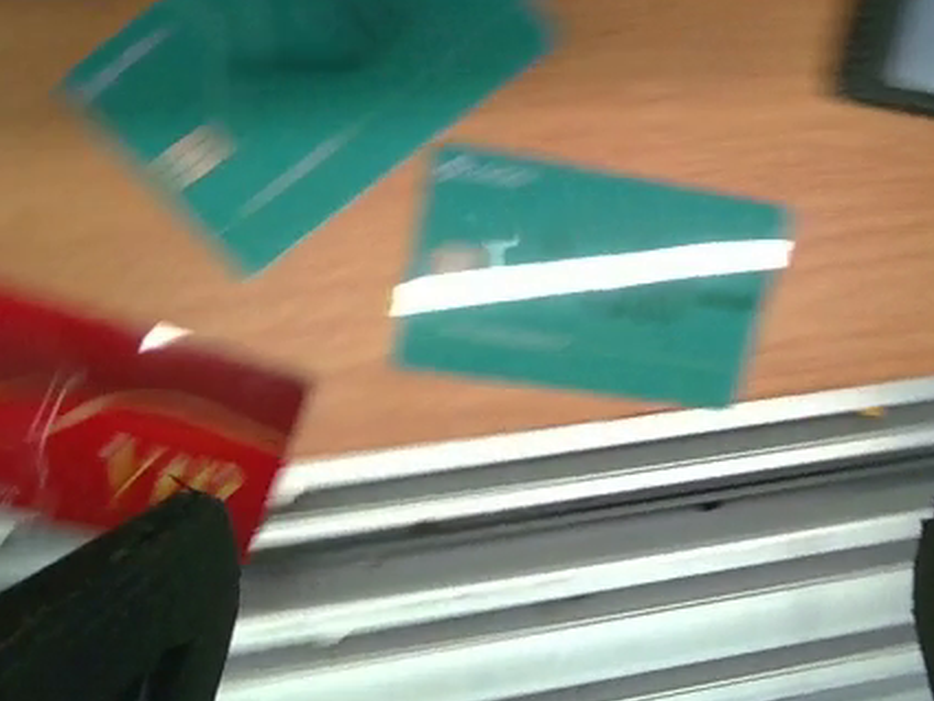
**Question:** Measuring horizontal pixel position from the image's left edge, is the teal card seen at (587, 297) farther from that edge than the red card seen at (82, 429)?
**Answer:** yes

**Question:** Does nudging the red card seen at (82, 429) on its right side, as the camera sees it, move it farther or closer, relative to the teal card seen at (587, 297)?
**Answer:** farther

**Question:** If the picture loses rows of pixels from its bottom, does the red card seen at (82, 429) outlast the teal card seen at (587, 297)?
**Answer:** no

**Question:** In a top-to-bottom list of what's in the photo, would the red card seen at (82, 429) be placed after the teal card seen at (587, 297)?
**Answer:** yes

